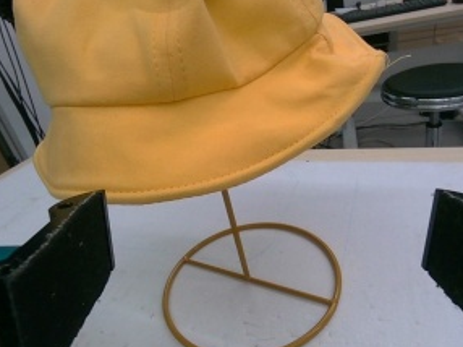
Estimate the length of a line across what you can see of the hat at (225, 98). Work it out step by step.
True size ~ 15.0 cm
Endpoints: (44, 98), (365, 98)
Size in pixels = 365 - 44 = 321 px
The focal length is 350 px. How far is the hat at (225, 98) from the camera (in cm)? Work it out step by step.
Distance from the camera = focal length * true size / size in pixels = 350 * 15.0 / 321 = 16.4 cm
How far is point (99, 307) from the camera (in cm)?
32.8
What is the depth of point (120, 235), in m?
0.424
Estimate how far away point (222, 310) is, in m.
0.293
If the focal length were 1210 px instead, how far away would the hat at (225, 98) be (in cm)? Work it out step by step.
Distance from the camera = focal length * true size / size in pixels = 1210 * 15.0 / 321 = 56.5 cm
